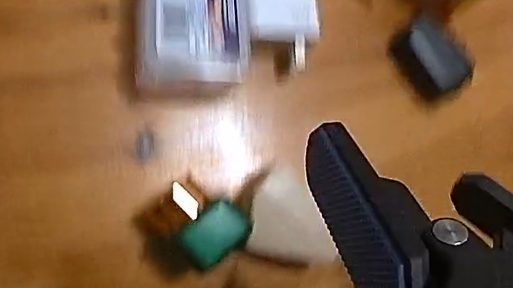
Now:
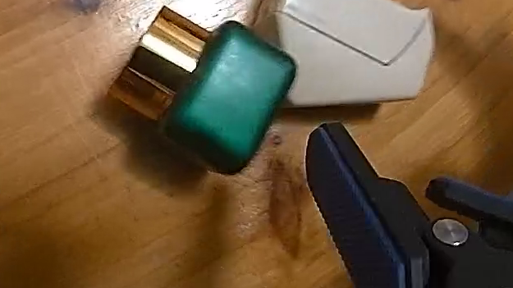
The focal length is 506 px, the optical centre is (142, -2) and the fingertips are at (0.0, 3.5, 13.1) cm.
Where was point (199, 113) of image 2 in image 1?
[191, 239]
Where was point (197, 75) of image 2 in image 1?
[195, 219]
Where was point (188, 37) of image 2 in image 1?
[197, 194]
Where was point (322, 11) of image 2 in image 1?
[285, 200]
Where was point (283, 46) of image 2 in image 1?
[252, 214]
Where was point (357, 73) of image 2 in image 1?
[294, 241]
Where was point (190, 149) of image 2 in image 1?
[181, 257]
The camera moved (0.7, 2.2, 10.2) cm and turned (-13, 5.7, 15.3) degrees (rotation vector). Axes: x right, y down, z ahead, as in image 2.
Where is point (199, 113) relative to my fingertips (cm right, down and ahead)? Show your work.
In image 1: (191, 239)
Lens distortion: too large to triangulate
Estimated depth ≈ 12.4 cm
Right of the camera = (x - centre x) × depth / focal length = (199 - 142) × 12.4 / 506 = 1.4 cm
Down from the camera = (y - centre y) × depth / focal length = (113 - (-2)) × 12.4 / 506 = 2.8 cm
Offset = (right, down, depth) - fingertips = (1.4, 2.8, 12.4) - (0.0, 3.5, 13.1) = (1.4, -0.7, -0.7) cm
Would the fingertips close on that exact spot? yes
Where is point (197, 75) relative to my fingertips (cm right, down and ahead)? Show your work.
In image 1: (195, 219)
Lens distortion: too large to triangulate
Estimated depth ≈ 12.9 cm
Right of the camera = (x - centre x) × depth / focal length = (197 - 142) × 12.9 / 506 = 1.4 cm
Down from the camera = (y - centre y) × depth / focal length = (75 - (-2)) × 12.9 / 506 = 2.0 cm
Offset = (right, down, depth) - fingertips = (1.4, 2.0, 12.9) - (0.0, 3.5, 13.1) = (1.4, -1.5, -0.2) cm
Would the fingertips close on that exact spot? maybe
